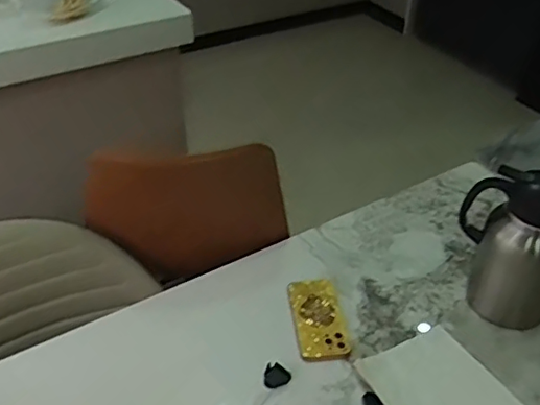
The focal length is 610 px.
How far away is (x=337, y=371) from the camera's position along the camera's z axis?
0.927 metres

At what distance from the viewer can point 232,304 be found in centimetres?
102.7

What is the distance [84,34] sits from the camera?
131.1 cm

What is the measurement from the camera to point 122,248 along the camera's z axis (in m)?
1.086

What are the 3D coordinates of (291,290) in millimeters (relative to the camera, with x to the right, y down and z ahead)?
(38, 153, 1058)

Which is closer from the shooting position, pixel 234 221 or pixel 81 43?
pixel 234 221

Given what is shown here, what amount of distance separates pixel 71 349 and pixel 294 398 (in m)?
0.336

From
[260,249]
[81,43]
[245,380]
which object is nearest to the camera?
[245,380]

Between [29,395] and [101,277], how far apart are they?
260mm

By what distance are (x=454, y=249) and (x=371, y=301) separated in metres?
0.253

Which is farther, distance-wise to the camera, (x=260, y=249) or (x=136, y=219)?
(x=260, y=249)

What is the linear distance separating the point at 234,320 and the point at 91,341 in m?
0.225

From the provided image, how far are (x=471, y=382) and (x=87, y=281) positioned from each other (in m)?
0.657

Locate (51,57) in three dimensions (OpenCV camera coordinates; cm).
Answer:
(-46.3, -30.7, 131.4)

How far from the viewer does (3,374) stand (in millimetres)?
870

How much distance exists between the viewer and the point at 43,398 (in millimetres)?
864

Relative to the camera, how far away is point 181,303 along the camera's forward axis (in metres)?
1.010

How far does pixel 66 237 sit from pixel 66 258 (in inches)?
1.40

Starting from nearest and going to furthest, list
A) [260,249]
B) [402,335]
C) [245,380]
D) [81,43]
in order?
[245,380] → [402,335] → [260,249] → [81,43]

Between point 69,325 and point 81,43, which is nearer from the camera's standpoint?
point 69,325

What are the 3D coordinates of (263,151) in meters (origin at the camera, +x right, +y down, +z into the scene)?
(-0.010, -0.086, 1.041)

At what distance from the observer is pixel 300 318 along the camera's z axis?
3.296 feet

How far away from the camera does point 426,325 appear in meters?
1.032
